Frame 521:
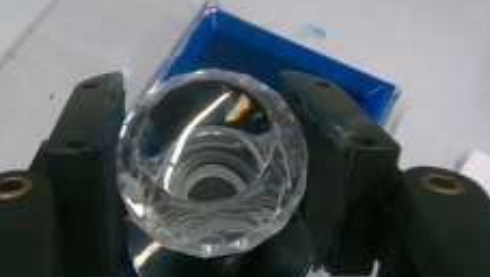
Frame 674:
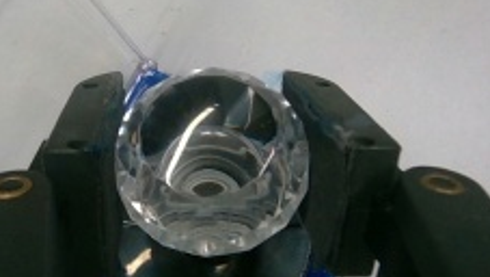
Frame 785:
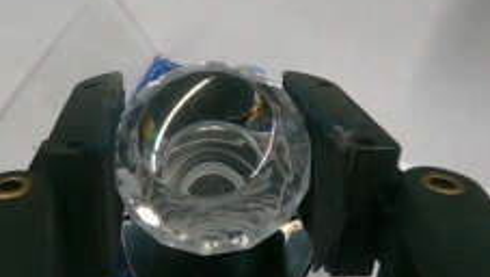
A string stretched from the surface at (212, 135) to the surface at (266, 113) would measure 1.1 cm.
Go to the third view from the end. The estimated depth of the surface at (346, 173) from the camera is 8.4 cm.
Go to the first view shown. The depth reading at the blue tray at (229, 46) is 19.3 cm.
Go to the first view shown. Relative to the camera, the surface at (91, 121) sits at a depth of 8.5 cm.
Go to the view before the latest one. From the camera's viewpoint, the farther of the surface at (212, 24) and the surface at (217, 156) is the surface at (212, 24).
